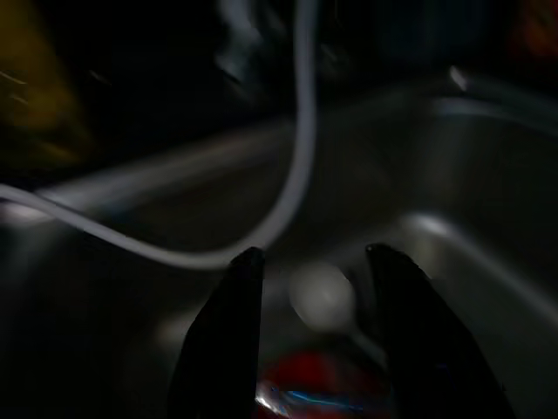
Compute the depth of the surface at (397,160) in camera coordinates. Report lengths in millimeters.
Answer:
Looks like 427 millimeters.
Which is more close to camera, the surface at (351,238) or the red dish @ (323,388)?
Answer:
The red dish @ (323,388) is in front.
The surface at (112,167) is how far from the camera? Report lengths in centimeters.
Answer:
It's about 31.2 centimeters away.
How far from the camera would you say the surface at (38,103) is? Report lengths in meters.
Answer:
I'd say 0.291 meters.
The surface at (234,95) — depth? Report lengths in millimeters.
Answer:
The camera is 371 millimeters from the surface at (234,95).
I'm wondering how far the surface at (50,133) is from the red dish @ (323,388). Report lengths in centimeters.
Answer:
That's roughly 32.3 centimeters.
